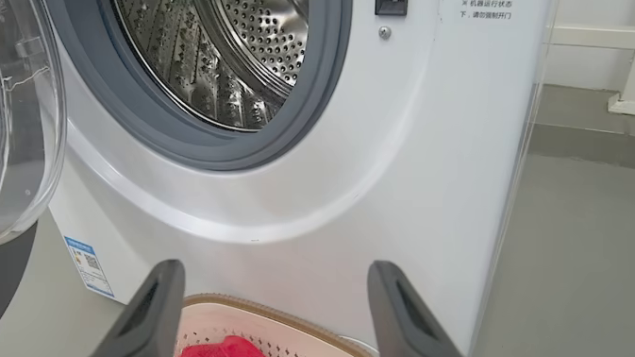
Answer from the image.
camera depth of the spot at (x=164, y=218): 0.538 m
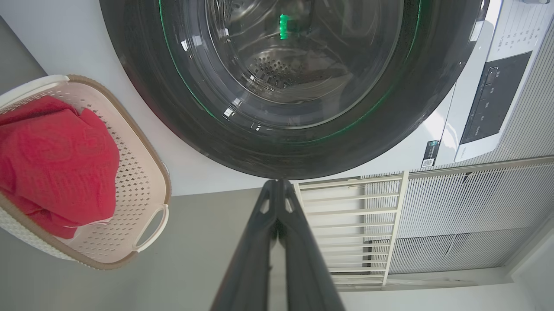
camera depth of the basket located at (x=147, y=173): 0.457 m
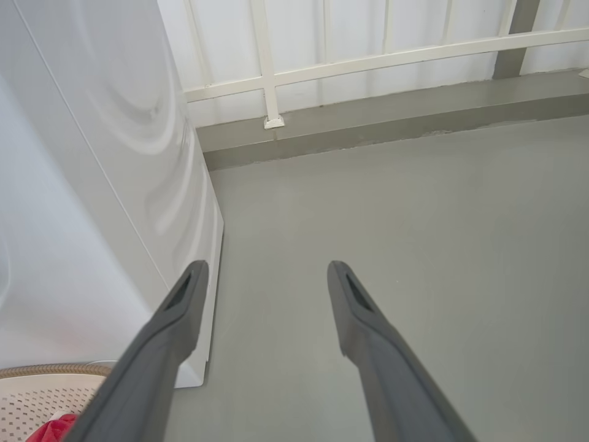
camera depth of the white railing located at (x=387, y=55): 1.106 m
